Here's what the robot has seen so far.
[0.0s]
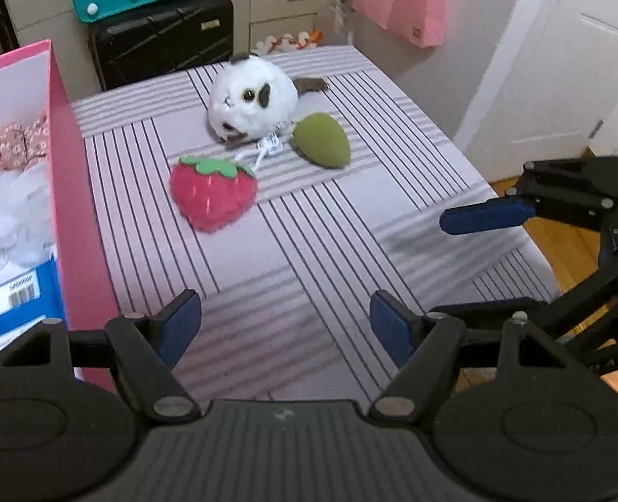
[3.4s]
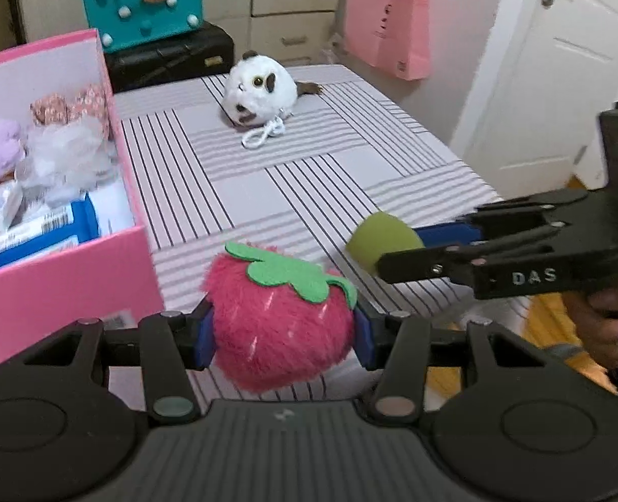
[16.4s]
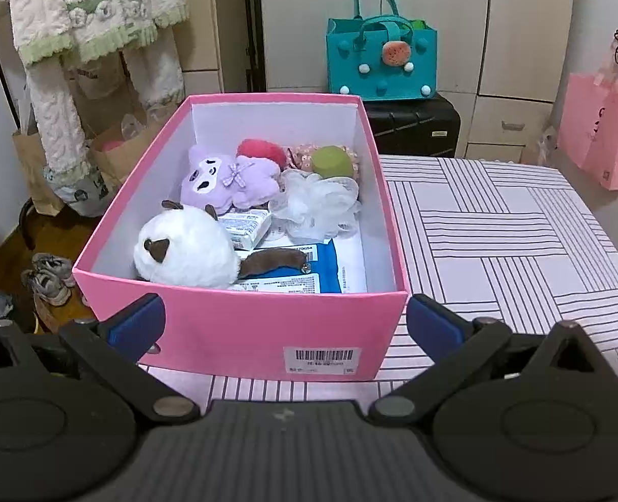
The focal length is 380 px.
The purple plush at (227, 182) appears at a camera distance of 35.6 centimeters.
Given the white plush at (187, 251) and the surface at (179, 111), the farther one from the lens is the surface at (179, 111).
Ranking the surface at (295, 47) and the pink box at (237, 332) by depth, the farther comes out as the surface at (295, 47).
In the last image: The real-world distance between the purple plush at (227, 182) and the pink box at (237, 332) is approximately 17.7 centimeters.
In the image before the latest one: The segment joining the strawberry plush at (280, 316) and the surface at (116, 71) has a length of 88.3 centimeters.
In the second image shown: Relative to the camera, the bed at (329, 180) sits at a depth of 34.8 centimeters.
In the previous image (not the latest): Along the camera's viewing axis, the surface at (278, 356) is 12.3 centimeters out.
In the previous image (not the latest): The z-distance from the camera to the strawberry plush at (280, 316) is 12.5 centimeters.
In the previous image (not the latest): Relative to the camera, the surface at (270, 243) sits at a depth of 29.0 centimeters.
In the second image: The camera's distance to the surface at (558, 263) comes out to 14.3 centimeters.
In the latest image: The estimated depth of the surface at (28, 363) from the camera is 6.5 centimeters.
